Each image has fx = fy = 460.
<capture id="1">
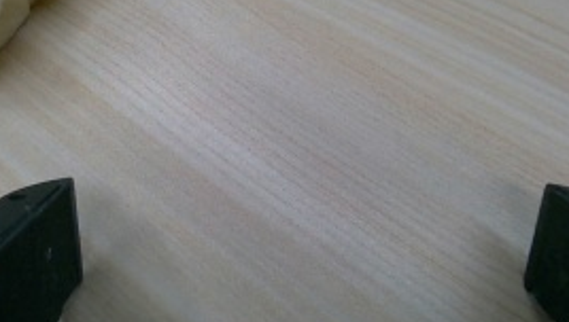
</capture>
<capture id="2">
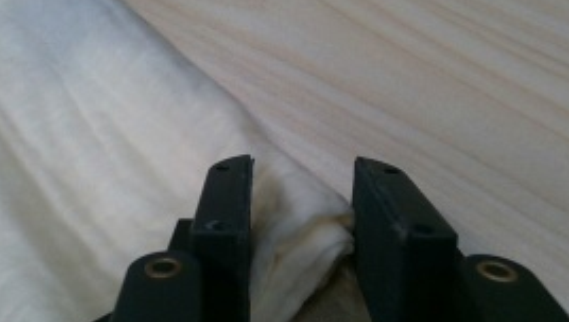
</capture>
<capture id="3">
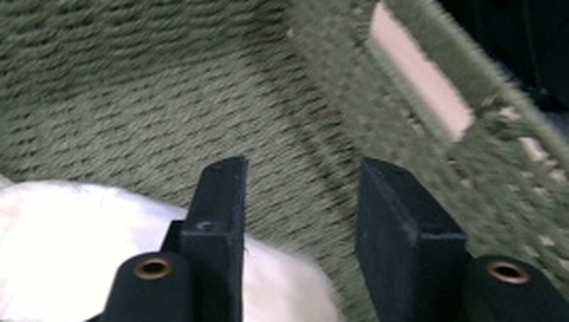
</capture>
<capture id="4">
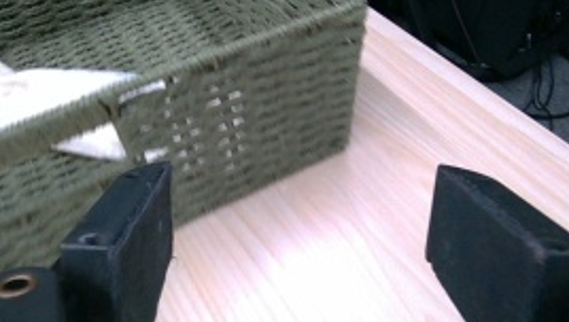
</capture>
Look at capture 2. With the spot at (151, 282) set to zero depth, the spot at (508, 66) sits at 7.1 centimetres.
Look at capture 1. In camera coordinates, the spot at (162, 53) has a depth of 12.2 centimetres.
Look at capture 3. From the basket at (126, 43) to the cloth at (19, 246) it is 14.0 centimetres.
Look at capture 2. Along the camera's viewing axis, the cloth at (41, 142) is 12.0 centimetres out.
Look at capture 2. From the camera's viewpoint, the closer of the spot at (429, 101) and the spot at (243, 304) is the spot at (243, 304).
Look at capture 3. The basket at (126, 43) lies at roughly 28.7 centimetres from the camera.
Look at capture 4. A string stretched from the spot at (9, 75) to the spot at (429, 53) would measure 35.6 centimetres.
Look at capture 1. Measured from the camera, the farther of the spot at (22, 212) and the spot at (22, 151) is the spot at (22, 151).
